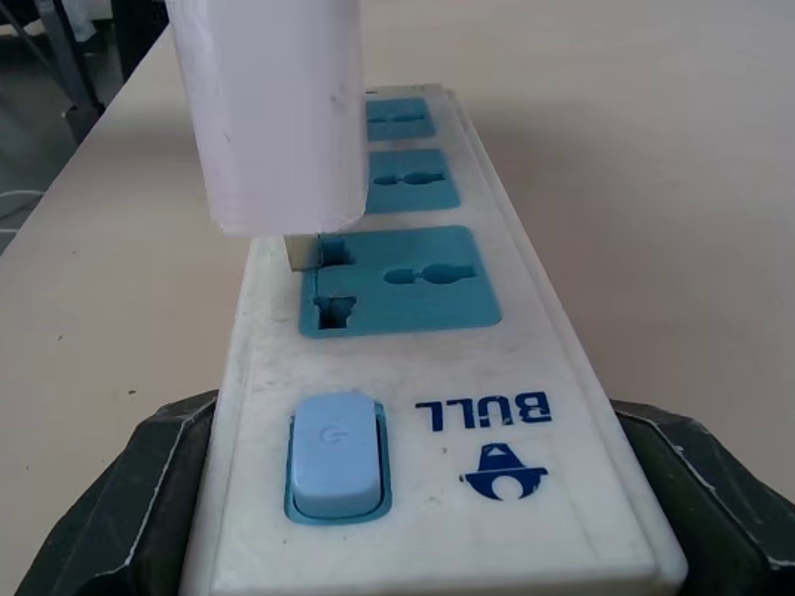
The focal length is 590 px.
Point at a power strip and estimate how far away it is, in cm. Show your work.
Location: (412, 403)
Endpoints: (229, 350), (623, 432)
Apparent span = √((623 - 229)² + (432 - 350)²) = 402 px
Real span ≈ 5.7 cm
Distance from the camera = focal length × real span / apparent span = 590 × 5.7 / 402 = 8.4 cm
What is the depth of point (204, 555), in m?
0.064
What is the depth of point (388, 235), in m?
0.112
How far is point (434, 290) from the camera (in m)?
0.098
